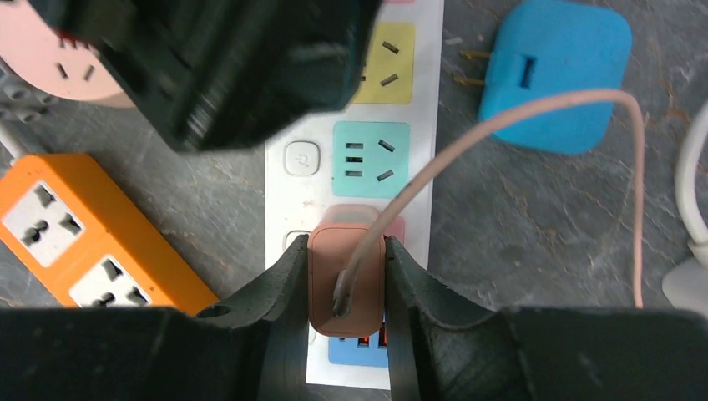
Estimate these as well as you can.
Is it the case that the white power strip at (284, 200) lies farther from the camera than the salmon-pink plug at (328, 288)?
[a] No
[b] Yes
[b]
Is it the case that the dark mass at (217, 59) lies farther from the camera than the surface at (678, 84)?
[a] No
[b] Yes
[a]
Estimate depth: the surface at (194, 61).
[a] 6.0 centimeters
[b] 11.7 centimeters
[a]
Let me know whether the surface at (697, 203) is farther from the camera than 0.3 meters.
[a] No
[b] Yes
[a]
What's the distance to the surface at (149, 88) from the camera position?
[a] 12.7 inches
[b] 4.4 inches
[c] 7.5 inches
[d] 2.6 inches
[d]
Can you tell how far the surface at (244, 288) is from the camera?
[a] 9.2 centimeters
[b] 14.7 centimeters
[a]
